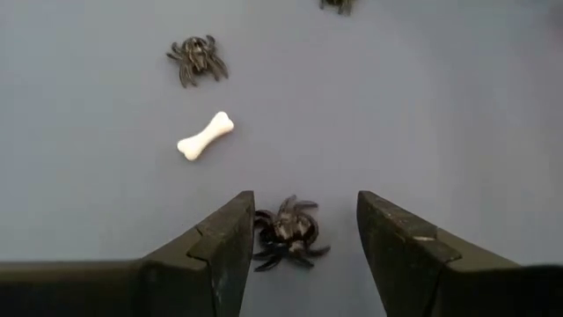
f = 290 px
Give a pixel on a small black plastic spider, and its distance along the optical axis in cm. (288, 233), 11 cm
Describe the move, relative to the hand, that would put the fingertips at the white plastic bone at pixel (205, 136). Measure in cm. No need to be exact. left: 4 / up: 2 / forward: 2
